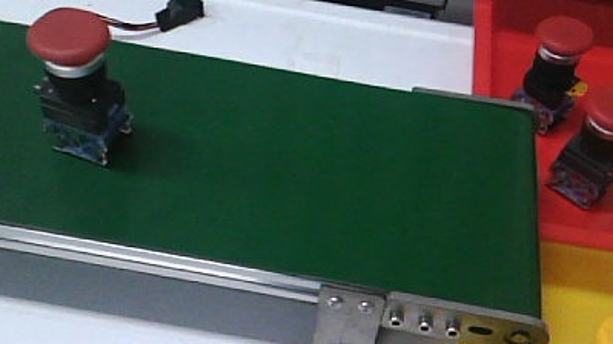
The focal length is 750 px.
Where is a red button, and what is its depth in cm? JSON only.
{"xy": [69, 37], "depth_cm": 35.8}
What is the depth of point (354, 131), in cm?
44.0
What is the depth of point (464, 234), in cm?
39.8
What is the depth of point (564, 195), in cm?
50.6
